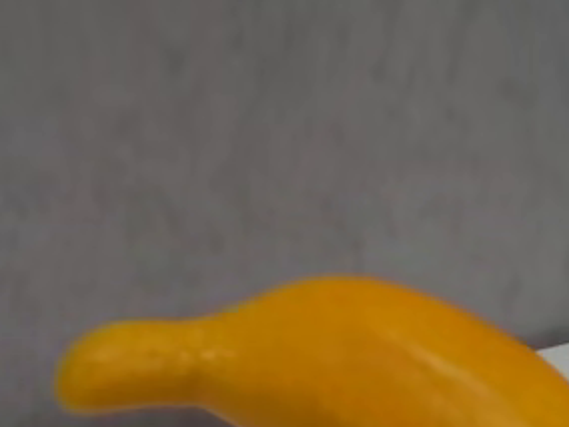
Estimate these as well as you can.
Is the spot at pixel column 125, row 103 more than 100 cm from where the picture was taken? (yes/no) No.
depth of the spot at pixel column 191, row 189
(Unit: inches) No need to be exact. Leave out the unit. 23
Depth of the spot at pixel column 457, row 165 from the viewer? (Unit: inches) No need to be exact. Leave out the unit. 26
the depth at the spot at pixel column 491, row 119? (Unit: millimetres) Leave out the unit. 657
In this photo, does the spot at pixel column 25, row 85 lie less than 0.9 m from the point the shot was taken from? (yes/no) Yes.
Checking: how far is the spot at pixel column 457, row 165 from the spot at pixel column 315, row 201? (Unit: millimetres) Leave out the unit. 87
